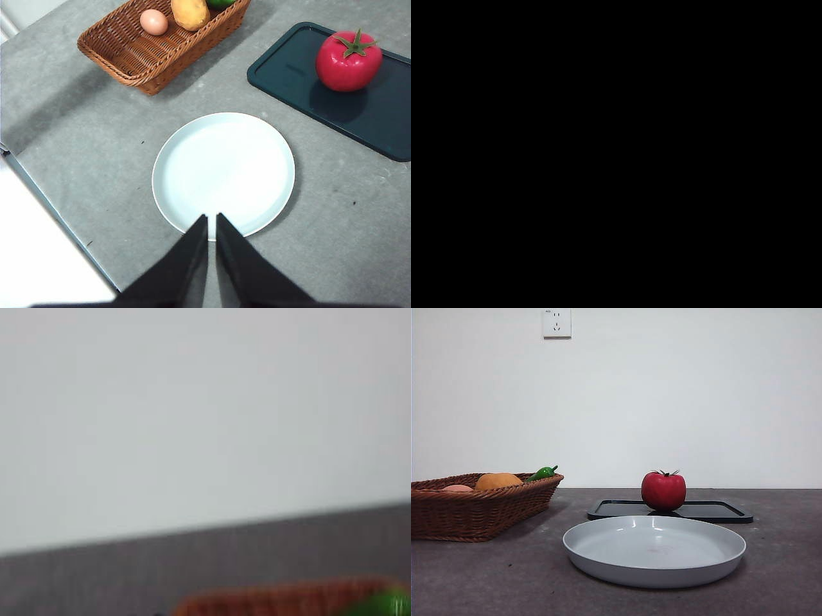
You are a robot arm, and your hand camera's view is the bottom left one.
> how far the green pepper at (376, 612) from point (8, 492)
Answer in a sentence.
From the green pepper at (376, 612) to point (8, 492) it is 20.3 in.
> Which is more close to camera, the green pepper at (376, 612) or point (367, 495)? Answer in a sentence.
Checking the green pepper at (376, 612) against point (367, 495), the one with less depth is the green pepper at (376, 612).
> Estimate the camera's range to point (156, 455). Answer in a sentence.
In this image, the depth of point (156, 455) is roughly 30.6 in.
